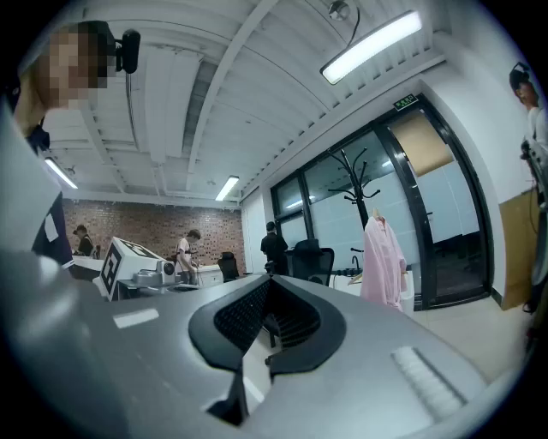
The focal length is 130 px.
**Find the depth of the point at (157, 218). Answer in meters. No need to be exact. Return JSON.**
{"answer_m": 2.7}

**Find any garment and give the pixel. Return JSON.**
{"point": [382, 261]}

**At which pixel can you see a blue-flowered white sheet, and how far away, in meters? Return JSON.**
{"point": null, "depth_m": null}

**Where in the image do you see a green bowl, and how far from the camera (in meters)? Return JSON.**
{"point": null, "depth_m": null}

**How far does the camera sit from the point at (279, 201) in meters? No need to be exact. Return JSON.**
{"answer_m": 3.2}

